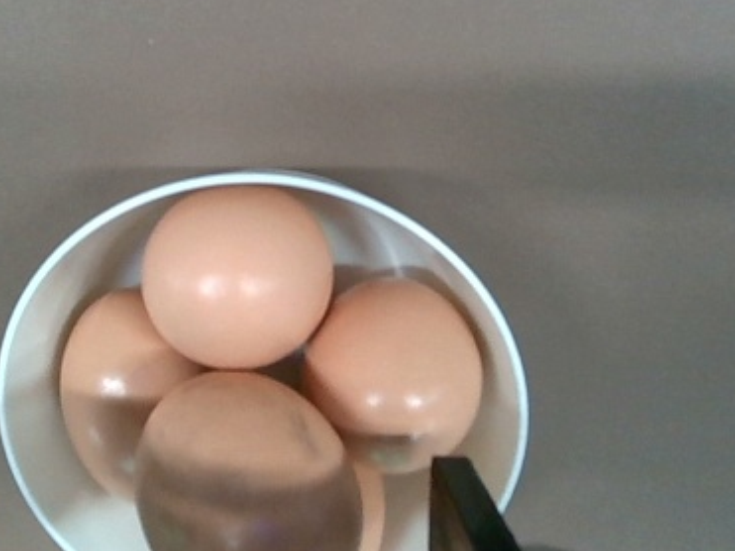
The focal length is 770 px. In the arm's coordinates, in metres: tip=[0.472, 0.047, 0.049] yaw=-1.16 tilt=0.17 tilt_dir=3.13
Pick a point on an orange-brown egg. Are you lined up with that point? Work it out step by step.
Orange-brown egg: pixel (121, 367)
Spot straight below the gripper: (213, 472)
Error right in the picture ~ -0.023 m
Error up in the picture ~ 0.014 m
Picture right, in the arm's axes = (cos(yaw), sin(yaw)) = (cos(-1.16), sin(-1.16)) = (0.399, -0.917)
Picture up, in the arm's axes = (-sin(yaw), cos(yaw)) = (0.917, 0.399)
Move = error right * picture right + error up * picture up = -0.023 * (0.399, -0.917) + 0.014 * (0.917, 0.399) = (0.004, 0.027) m
New position = tip + move = (0.472, 0.047) + (0.004, 0.027) = (0.476, 0.074) m
Distance to move = sqrt(0.004**2 + 0.027**2) = 0.027 m
Lined up (within 0.02 m)? 0.027 >= 0.02, so no
